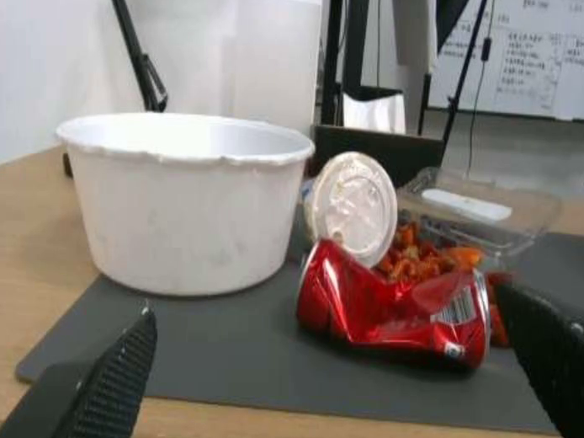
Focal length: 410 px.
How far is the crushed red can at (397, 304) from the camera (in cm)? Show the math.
Real span: about 12.3 cm
Opposite edges: (300, 284), (487, 324)
Apparent span = sqrt((487 - 300)^2 + (324 - 284)^2) = 191 px
Distance = focal length * real span / apparent span = 410 * 12.3 / 191 = 26.4 cm
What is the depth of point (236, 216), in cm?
31.6
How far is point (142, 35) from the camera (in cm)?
76.6
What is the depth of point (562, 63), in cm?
237.2
